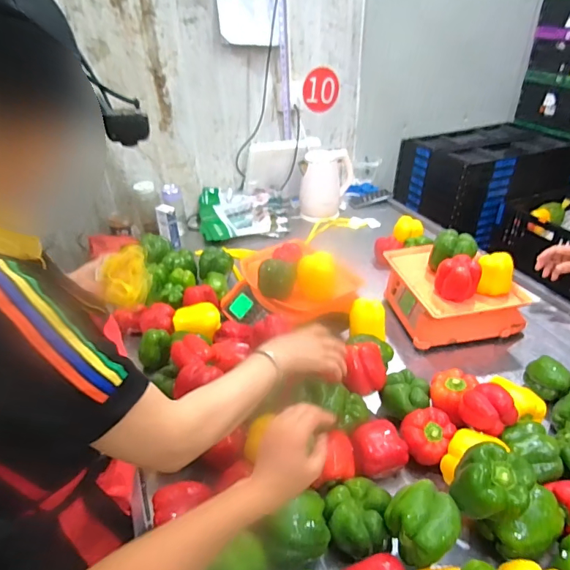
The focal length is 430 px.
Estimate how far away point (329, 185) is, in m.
1.486
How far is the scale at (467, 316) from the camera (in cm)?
105.5
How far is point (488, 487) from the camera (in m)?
0.549
